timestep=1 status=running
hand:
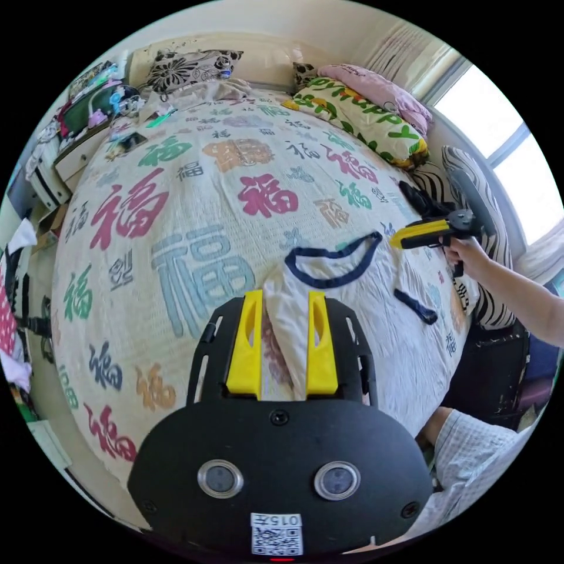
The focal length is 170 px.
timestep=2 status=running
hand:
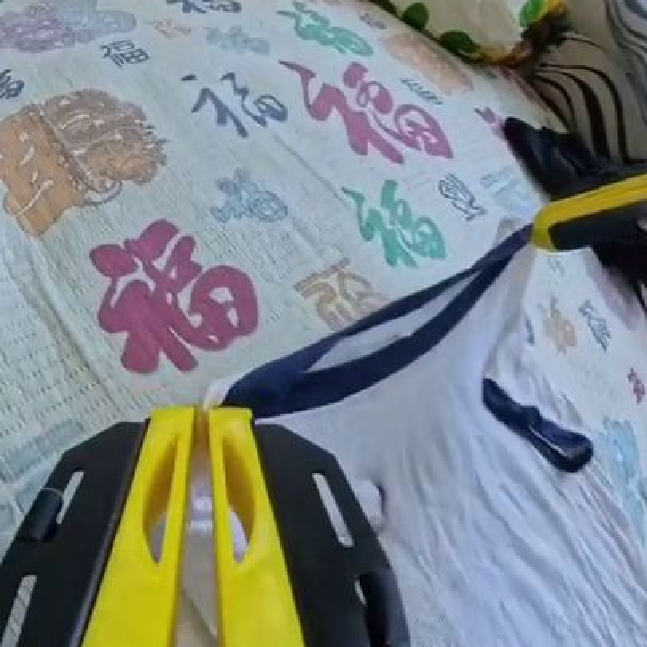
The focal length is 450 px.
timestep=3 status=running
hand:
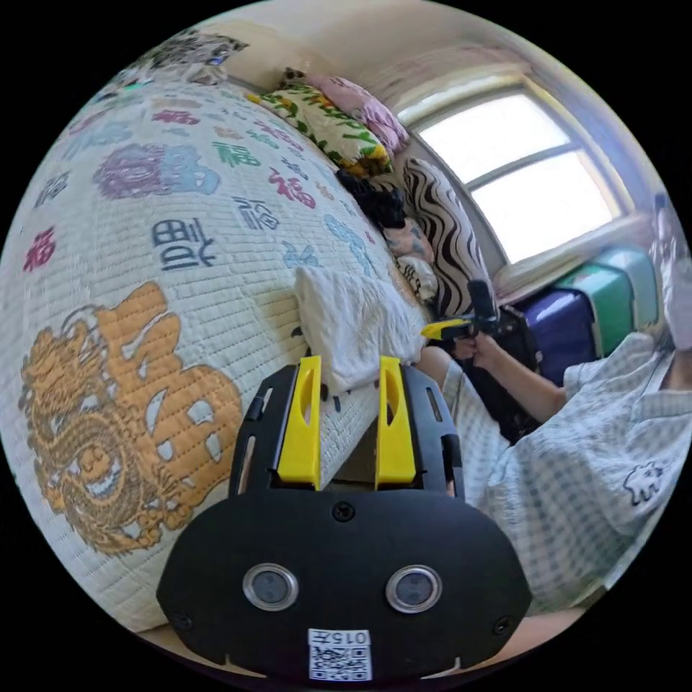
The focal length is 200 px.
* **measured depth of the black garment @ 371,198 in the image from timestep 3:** 63.1 centimeters
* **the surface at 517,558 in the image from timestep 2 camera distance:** 33.0 centimeters
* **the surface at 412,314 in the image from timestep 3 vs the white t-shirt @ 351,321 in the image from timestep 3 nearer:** the white t-shirt @ 351,321 in the image from timestep 3
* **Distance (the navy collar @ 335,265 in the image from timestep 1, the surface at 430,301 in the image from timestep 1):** 29.0 centimeters
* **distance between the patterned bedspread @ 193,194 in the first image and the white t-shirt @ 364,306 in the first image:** 36.4 centimeters
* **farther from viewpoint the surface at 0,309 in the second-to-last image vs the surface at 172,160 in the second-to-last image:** the surface at 172,160 in the second-to-last image
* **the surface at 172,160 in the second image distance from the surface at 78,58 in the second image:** 20.2 centimeters
